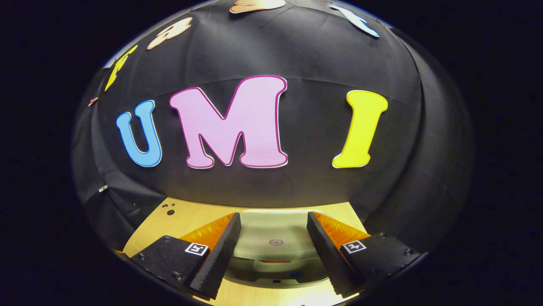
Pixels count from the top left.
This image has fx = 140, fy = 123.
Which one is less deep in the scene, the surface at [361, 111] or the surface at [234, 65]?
the surface at [234, 65]
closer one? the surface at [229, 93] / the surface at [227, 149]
the surface at [229, 93]
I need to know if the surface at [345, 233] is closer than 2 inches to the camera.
no
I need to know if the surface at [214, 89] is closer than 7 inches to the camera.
no
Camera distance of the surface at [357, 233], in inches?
around 3.3 inches
